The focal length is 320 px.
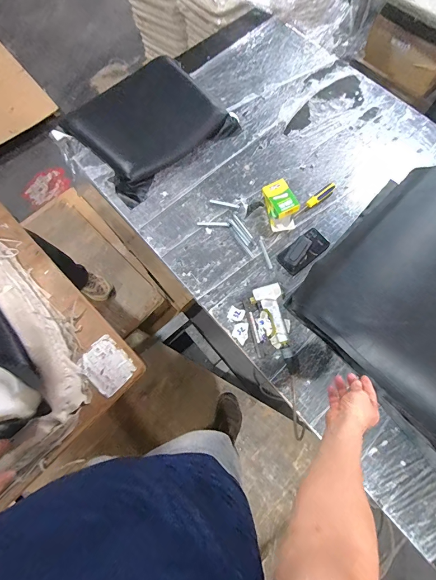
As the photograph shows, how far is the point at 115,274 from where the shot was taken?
1637 mm

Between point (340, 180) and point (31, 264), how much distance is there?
94.6cm

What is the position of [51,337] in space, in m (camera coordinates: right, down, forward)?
(-0.300, 0.084, 0.603)

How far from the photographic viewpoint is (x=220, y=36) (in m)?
1.296

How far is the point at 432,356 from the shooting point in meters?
0.693

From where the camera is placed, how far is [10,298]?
61.3cm

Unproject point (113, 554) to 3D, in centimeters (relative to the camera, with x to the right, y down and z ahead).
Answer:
(-8.7, 22.3, 29.2)

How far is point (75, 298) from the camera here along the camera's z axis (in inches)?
26.29

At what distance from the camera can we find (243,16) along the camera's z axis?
133.5 centimetres

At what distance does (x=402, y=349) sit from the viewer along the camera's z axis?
70.5 cm

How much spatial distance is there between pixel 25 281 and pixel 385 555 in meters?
1.656

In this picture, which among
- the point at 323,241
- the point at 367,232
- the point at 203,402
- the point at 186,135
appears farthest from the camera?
the point at 203,402

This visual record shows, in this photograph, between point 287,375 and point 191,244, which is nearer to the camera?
point 287,375

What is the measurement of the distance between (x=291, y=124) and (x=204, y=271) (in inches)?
25.49

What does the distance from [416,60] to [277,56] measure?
1.156 m

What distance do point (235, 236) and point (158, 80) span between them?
2.271 ft

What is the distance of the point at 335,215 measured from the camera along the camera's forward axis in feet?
3.308

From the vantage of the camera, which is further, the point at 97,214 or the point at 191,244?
the point at 97,214

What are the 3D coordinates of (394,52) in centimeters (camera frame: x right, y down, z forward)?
(106.2, -143.3, 177.6)

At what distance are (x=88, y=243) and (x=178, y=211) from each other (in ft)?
2.702

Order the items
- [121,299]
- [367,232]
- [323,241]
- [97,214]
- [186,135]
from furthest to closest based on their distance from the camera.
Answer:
[97,214] > [121,299] > [186,135] > [323,241] > [367,232]

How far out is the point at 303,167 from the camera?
1.078 m

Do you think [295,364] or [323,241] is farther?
[323,241]
